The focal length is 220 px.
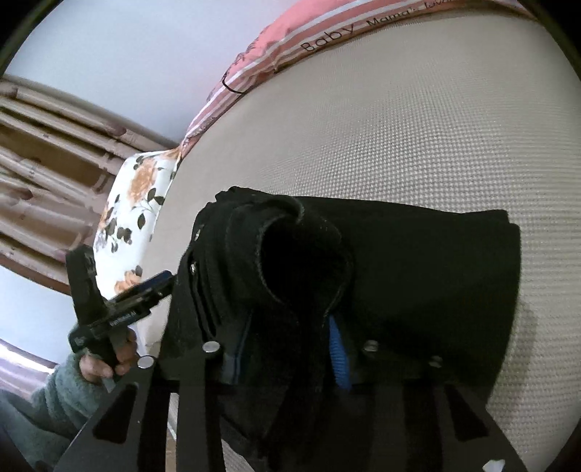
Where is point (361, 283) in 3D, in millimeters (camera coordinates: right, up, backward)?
(37, -19, -112)

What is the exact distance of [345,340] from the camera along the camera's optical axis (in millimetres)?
80

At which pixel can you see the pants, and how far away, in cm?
(417, 268), 9.4 cm

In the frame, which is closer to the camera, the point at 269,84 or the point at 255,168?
the point at 255,168

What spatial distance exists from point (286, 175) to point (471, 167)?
156mm

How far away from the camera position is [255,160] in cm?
25.7

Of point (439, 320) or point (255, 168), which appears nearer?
point (439, 320)

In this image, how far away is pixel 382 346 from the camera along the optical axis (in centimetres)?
7.5

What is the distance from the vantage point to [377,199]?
13.1 centimetres

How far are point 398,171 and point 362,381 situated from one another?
12.0 cm

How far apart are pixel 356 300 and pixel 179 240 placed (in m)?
0.366

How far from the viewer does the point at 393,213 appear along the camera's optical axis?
0.115 metres

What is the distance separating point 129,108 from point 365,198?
45.22 inches

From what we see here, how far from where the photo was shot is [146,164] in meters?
0.674

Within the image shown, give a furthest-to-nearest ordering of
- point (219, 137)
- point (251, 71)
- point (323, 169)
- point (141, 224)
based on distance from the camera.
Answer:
1. point (141, 224)
2. point (219, 137)
3. point (251, 71)
4. point (323, 169)

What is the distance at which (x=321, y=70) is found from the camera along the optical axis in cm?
22.8

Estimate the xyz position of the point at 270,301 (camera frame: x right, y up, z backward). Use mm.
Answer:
(-9, -26, -104)

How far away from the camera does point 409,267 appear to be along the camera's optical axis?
97 millimetres
